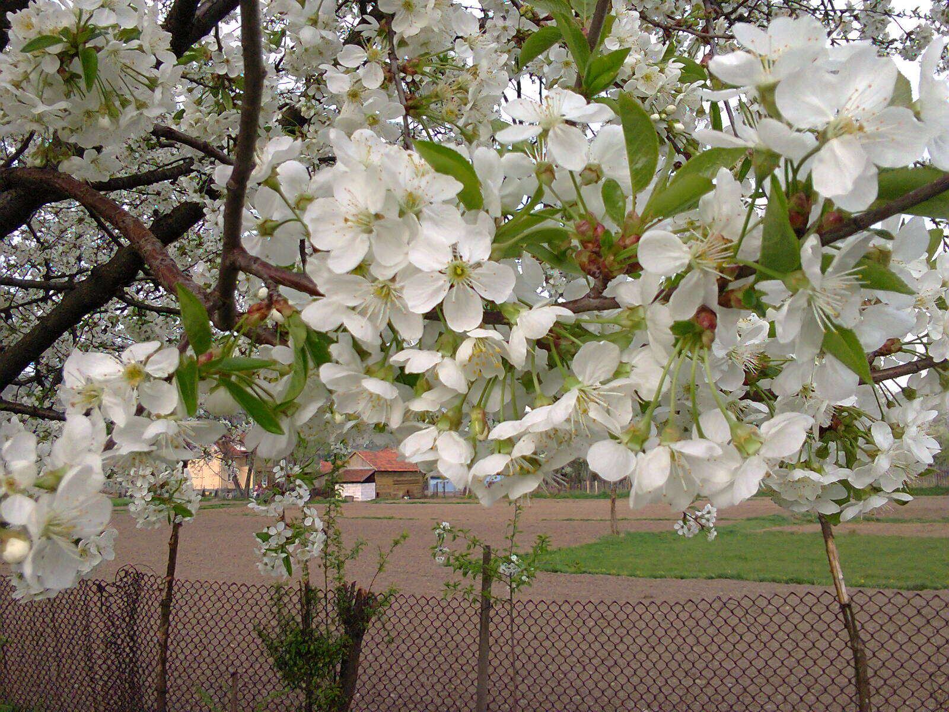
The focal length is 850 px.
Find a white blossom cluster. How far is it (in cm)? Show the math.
Position in the image: (159, 495)
Edges: (115, 480), (200, 505)
Span in the image = sqrt((200 - 115)^2 + (505 - 480)^2) = 89 px
Actual span ≈ 11.0 cm
Depth = focal length * actual span / span in the image = 850 * 11.0 / 89 = 105.1 cm
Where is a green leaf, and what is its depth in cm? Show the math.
Position in the image: (639, 142)
Edges: (629, 94), (645, 186)
Span in the image = sqrt((645 - 629)^2 + (186 - 94)^2) = 93 px
Actual span ≈ 5.0 cm
Depth = focal length * actual span / span in the image = 850 * 5.0 / 93 = 45.7 cm
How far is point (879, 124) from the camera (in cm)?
40.0
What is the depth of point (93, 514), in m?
0.439
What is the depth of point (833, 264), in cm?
40.7
